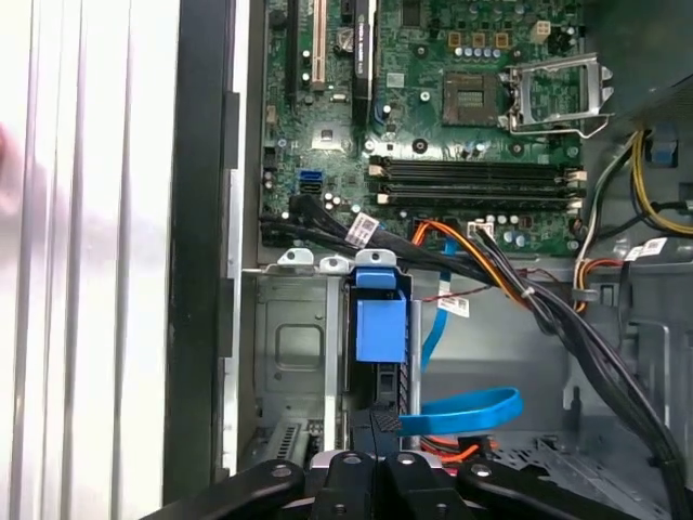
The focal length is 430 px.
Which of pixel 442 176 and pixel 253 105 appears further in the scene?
pixel 442 176

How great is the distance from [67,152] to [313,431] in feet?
0.969

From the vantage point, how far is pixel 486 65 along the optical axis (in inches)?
13.01

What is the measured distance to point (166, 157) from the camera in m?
0.345

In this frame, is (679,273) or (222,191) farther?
(679,273)

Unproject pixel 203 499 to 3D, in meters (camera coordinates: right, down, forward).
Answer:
(-0.032, 0.053, 0.097)

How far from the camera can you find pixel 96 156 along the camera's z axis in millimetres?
345

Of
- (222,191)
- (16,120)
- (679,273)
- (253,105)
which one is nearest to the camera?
(222,191)

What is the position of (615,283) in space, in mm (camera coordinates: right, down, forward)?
(178, 11, 280)

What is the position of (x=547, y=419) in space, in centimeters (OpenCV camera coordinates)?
(16.2, 12.3, 34.0)

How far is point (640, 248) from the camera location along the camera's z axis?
0.262 meters

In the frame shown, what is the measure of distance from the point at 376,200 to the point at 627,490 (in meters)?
0.250

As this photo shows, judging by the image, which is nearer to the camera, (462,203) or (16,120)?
(462,203)

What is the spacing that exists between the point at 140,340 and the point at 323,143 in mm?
212

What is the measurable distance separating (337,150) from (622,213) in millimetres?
231

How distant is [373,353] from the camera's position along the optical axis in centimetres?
18.2

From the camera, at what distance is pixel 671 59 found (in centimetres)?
24.9

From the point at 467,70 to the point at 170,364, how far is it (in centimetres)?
29.9

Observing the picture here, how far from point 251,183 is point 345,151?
0.080m

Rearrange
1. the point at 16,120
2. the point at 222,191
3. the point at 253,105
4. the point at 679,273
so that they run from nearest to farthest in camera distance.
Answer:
1. the point at 222,191
2. the point at 679,273
3. the point at 253,105
4. the point at 16,120

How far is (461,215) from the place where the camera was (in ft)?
1.053

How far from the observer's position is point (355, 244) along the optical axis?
26.2 cm

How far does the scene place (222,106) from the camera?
17.1cm
